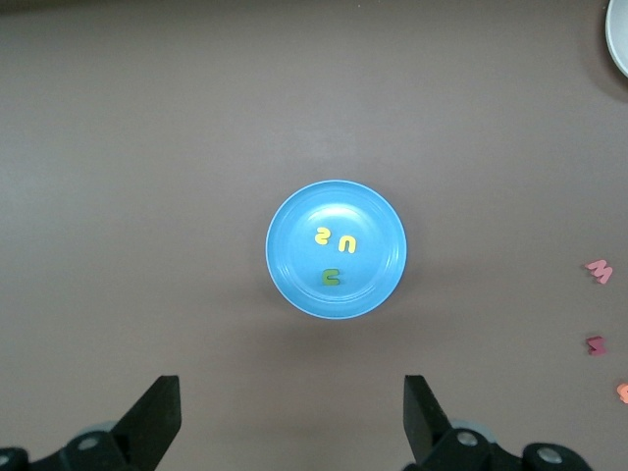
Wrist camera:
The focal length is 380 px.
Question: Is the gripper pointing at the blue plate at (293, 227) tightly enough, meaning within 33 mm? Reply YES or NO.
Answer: NO

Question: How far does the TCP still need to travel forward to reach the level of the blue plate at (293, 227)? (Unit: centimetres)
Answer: Approximately 39.2 cm.

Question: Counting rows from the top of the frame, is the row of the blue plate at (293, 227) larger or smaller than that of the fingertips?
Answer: Smaller.

